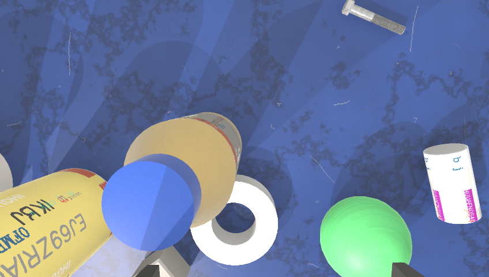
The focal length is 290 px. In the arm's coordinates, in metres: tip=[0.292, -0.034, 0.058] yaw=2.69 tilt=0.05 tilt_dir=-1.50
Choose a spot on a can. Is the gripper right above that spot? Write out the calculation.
Can: at (52, 224)
Where the gripper would land: (263, 185)
Gap right in the picture ~ -0.116 m
Gap up in the picture ~ -0.001 m
Picture right, in the arm's axes = (cos(yaw), sin(yaw)) = (cos(2.69), sin(2.69)) = (-0.900, 0.436)
Picture up, in the arm's axes = (-sin(yaw), cos(yaw)) = (-0.436, -0.900)
Move = gap right * picture right + gap up * picture up = -0.116 * (-0.900, 0.436) + (-0.001) * (-0.436, -0.900) = (0.105, -0.050) m
Goal = tip + move = (0.292, -0.034) + (0.105, -0.050) = (0.397, -0.084) m
Length of the move = sqrt(0.105**2 + (-0.050)**2) = 0.116 m
Lined up (within 0.02 m)? 0.116 >= 0.02, so no
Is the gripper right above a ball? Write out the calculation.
Ball: at (364, 238)
Where the gripper would land: (263, 185)
Gap right in the picture ~ 0.057 m
Gap up in the picture ~ -0.016 m
Picture right, in the arm's axes = (cos(yaw), sin(yaw)) = (cos(2.69), sin(2.69)) = (-0.900, 0.436)
Picture up, in the arm's axes = (-sin(yaw), cos(yaw)) = (-0.436, -0.900)
Move = gap right * picture right + gap up * picture up = 0.057 * (-0.900, 0.436) + (-0.016) * (-0.436, -0.900) = (-0.044, 0.039) m
Goal = tip + move = (0.292, -0.034) + (-0.044, 0.039) = (0.248, 0.005) m
Length of the move = sqrt((-0.044)**2 + 0.039**2) = 0.059 m
Lined up (within 0.02 m)? 0.059 >= 0.02, so no
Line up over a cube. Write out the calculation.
Cube: at (166, 263)
Where the gripper would land: (263, 185)
Gap right in the picture ~ -0.071 m
Gap up in the picture ~ -0.051 m
Picture right, in the arm's axes = (cos(yaw), sin(yaw)) = (cos(2.69), sin(2.69)) = (-0.900, 0.436)
Picture up, in the arm's axes = (-sin(yaw), cos(yaw)) = (-0.436, -0.900)
Move = gap right * picture right + gap up * picture up = -0.071 * (-0.900, 0.436) + (-0.051) * (-0.436, -0.900) = (0.086, 0.015) m
Goal = tip + move = (0.292, -0.034) + (0.086, 0.015) = (0.378, -0.019) m
Length of the move = sqrt(0.086**2 + 0.015**2) = 0.087 m
Lined up before moving (within 0.02 m)? 0.087 >= 0.02, so no
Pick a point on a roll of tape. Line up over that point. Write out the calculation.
Roll of tape: at (245, 240)
Where the gripper would land: (263, 185)
Gap right in the picture ~ -0.014 m
Gap up in the picture ~ -0.037 m
Picture right, in the arm's axes = (cos(yaw), sin(yaw)) = (cos(2.69), sin(2.69)) = (-0.900, 0.436)
Picture up, in the arm's axes = (-sin(yaw), cos(yaw)) = (-0.436, -0.900)
Move = gap right * picture right + gap up * picture up = -0.014 * (-0.900, 0.436) + (-0.037) * (-0.436, -0.900) = (0.029, 0.027) m
Goal = tip + move = (0.292, -0.034) + (0.029, 0.027) = (0.321, -0.007) m
Length of the move = sqrt(0.029**2 + 0.027**2) = 0.040 m
Lined up before moving (within 0.02 m)? 0.040 >= 0.02, so no
